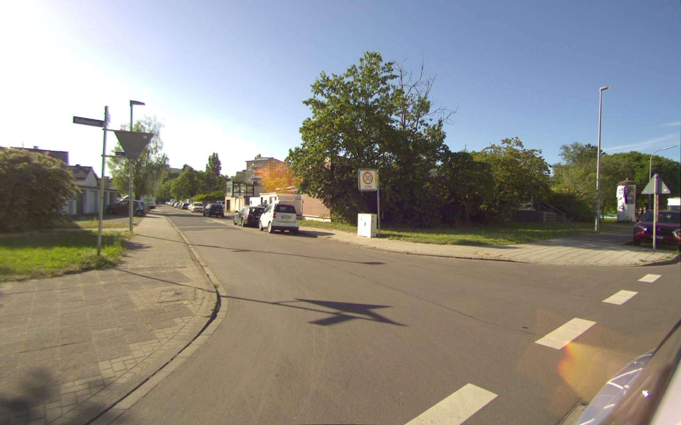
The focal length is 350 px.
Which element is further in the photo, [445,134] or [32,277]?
[445,134]

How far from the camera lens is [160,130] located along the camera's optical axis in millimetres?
48589

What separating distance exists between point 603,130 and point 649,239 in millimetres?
8622

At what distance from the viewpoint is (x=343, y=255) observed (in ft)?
34.4

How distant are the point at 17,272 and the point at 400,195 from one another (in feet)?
54.2

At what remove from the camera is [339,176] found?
2057 cm

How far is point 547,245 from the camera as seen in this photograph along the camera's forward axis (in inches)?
522

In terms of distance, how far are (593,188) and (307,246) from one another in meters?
31.2

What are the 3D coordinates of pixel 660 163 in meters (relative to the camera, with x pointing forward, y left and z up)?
(42.99, -39.67, 5.33)

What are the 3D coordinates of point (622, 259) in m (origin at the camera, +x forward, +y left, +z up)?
(10.92, -8.88, -1.53)

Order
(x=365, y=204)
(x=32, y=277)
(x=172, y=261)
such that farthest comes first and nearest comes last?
(x=365, y=204) > (x=172, y=261) > (x=32, y=277)

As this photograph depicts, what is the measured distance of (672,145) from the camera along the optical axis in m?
40.9

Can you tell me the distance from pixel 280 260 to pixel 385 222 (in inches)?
563

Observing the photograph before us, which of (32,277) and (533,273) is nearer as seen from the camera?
(32,277)

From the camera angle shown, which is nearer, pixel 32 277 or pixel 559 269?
pixel 32 277

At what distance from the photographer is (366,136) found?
70.5 feet

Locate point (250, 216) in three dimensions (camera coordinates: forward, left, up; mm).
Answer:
(22827, 5507, -513)

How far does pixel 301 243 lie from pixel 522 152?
1964 cm

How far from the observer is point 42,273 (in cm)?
643

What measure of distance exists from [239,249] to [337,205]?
38.4 ft

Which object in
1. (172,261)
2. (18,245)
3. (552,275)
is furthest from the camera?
(18,245)

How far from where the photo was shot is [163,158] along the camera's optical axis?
4789 cm

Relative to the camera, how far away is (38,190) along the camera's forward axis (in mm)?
12257
